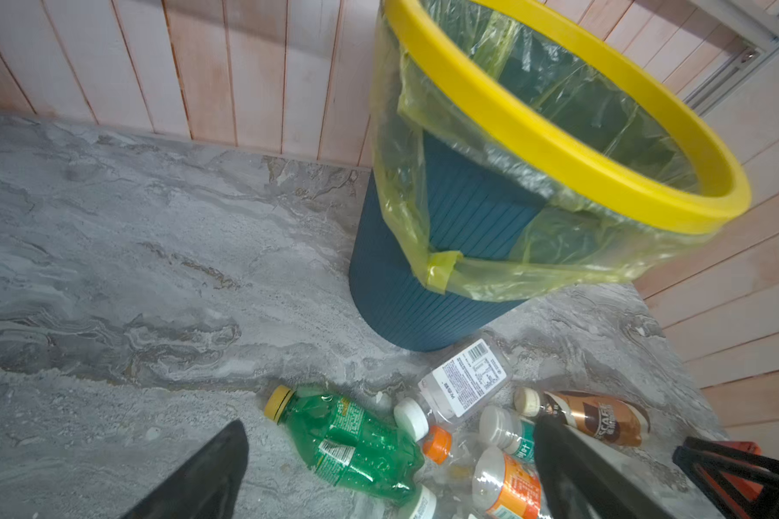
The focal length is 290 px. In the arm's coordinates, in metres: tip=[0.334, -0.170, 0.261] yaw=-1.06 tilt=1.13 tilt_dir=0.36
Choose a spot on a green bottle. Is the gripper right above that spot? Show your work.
Green bottle: at (365, 456)
Spot straight below the gripper: (309, 481)
Error right in the image ≈ 0.043 m
Error up in the image ≈ 0.016 m
Image right, in the arm's axes = (cos(yaw), sin(yaw)) = (cos(-1.06), sin(-1.06)) = (0.489, -0.872)
Image up, in the arm's axes = (-sin(yaw), cos(yaw)) = (0.872, 0.489)
Move = error right × image right + error up × image up = 0.043 × (0.489, -0.872) + 0.016 × (0.872, 0.489) = (0.035, -0.030) m
New position = tip + move = (0.334, -0.170) + (0.035, -0.030) = (0.369, -0.200) m
Distance to move = √(0.035² + (-0.030)²) = 0.046 m
Lined up (within 0.02 m)? 0.046 ≥ 0.02, so no
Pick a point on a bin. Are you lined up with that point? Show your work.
Bin: at (550, 177)
Spot straight below the gripper: (309, 481)
Error right in the image ≈ 0.061 m
Error up in the image ≈ 0.092 m
Image right, in the arm's axes = (cos(yaw), sin(yaw)) = (cos(-1.06), sin(-1.06)) = (0.489, -0.872)
Image up, in the arm's axes = (-sin(yaw), cos(yaw)) = (0.872, 0.489)
Move = error right × image right + error up × image up = 0.061 × (0.489, -0.872) + 0.092 × (0.872, 0.489) = (0.110, -0.008) m
New position = tip + move = (0.334, -0.170) + (0.110, -0.008) = (0.444, -0.178) m
Distance to move = √(0.110² + (-0.008)²) = 0.110 m
Lined up (within 0.02 m)? 0.110 ≥ 0.02, so no
